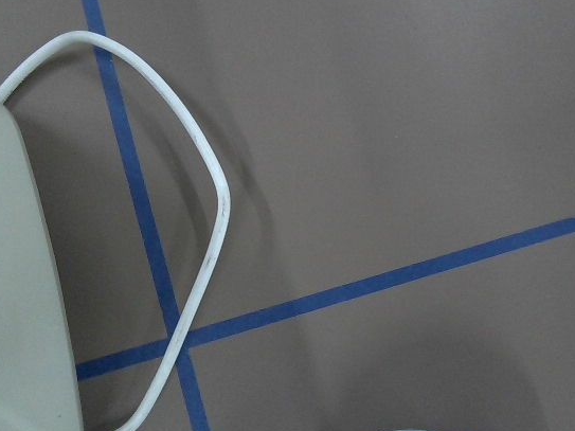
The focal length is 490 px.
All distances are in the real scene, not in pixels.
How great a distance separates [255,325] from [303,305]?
3.2 cm

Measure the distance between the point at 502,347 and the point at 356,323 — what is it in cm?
9.5

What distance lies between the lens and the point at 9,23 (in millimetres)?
321

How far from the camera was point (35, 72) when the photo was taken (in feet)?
1.046

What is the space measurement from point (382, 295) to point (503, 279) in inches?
3.12

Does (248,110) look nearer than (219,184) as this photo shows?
No

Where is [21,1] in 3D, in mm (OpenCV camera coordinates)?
(-172, -139, 322)

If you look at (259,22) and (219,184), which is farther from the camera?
(259,22)

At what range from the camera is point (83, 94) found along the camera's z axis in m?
0.318

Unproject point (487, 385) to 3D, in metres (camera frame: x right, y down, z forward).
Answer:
(0.126, 0.107, 0.306)

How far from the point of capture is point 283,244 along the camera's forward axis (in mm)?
312

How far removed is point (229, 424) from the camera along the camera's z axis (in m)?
0.303

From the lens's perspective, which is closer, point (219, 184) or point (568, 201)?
point (219, 184)

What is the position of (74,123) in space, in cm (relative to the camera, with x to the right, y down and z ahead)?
(-13.5, -5.8, 31.7)

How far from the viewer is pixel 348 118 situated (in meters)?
0.319

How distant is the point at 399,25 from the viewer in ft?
1.064

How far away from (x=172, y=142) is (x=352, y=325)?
0.534 ft

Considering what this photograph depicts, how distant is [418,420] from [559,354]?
0.100 m

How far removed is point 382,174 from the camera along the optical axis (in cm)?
31.6

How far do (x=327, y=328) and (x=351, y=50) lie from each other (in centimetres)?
18.2

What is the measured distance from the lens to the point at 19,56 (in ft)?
1.048
